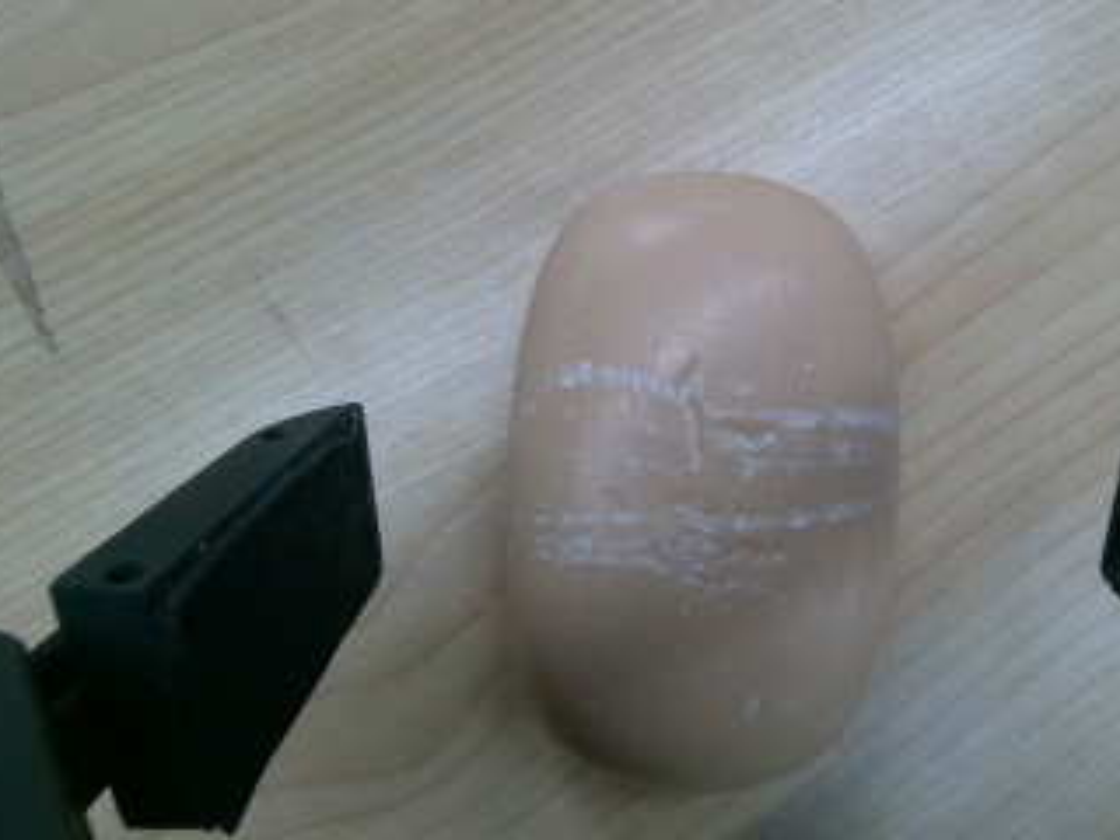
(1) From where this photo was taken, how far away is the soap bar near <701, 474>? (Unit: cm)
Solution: approximately 10 centimetres
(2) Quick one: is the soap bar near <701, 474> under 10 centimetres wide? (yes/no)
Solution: yes
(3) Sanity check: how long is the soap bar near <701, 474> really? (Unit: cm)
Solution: approximately 9 centimetres
